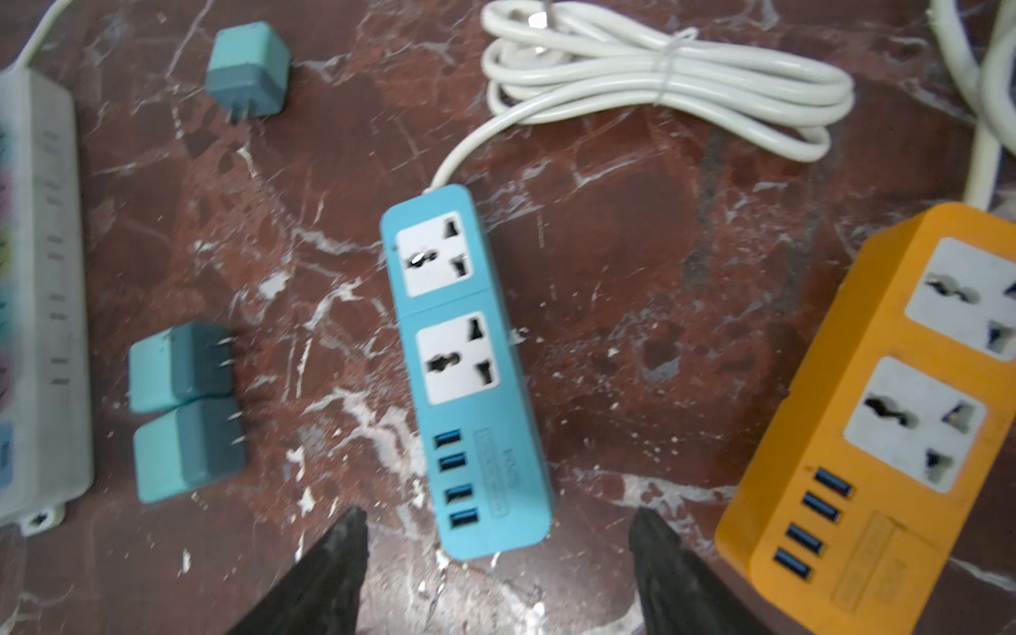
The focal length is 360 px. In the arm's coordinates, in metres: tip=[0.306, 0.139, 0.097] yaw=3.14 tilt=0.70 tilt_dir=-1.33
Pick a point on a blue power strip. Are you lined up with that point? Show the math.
Blue power strip: at (492, 490)
Spot straight below the gripper: (525, 479)
Offset right in the picture: about -0.014 m
Offset up in the picture: about -0.005 m
Picture right, in the arm's axes = (cos(yaw), sin(yaw)) = (cos(3.14), sin(3.14)) = (-1.000, 0.002)
Picture up, in the arm's axes = (-sin(yaw), cos(yaw)) = (-0.002, -1.000)
Move = offset right * picture right + offset up * picture up = -0.014 * (-1.000, 0.002) + (-0.005) * (-0.002, -1.000) = (0.014, 0.005) m
Target = tip + move = (0.306, 0.139) + (0.014, 0.005) = (0.320, 0.144) m
Length of the move = sqrt(0.014^2 + 0.005^2) = 0.015 m
Lined up (within 0.02 m)? 0.015 < 0.02, so yes
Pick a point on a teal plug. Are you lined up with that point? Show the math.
Teal plug: at (248, 67)
Spot straight below the gripper: (525, 479)
Offset right in the picture: about -0.175 m
Offset up in the picture: about 0.225 m
Picture right, in the arm's axes = (cos(yaw), sin(yaw)) = (cos(3.14), sin(3.14)) = (-1.000, 0.002)
Picture up, in the arm's axes = (-sin(yaw), cos(yaw)) = (-0.002, -1.000)
Move = offset right * picture right + offset up * picture up = -0.175 * (-1.000, 0.002) + 0.225 * (-0.002, -1.000) = (0.175, -0.225) m
Target = tip + move = (0.306, 0.139) + (0.175, -0.225) = (0.481, -0.086) m
Length of the move = sqrt(0.175^2 + (-0.225)^2) = 0.285 m
Lined up (within 0.02 m)? 0.285 >= 0.02, so no
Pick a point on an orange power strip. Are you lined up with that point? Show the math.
Orange power strip: at (865, 474)
Spot straight below the gripper: (525, 479)
Offset right in the picture: about 0.125 m
Offset up in the picture: about 0.007 m
Picture right, in the arm's axes = (cos(yaw), sin(yaw)) = (cos(3.14), sin(3.14)) = (-1.000, 0.002)
Picture up, in the arm's axes = (-sin(yaw), cos(yaw)) = (-0.002, -1.000)
Move = offset right * picture right + offset up * picture up = 0.125 * (-1.000, 0.002) + 0.007 * (-0.002, -1.000) = (-0.125, -0.007) m
Target = tip + move = (0.306, 0.139) + (-0.125, -0.007) = (0.181, 0.132) m
Length of the move = sqrt((-0.125)^2 + (-0.007)^2) = 0.125 m
Lined up (within 0.02 m)? 0.125 >= 0.02, so no
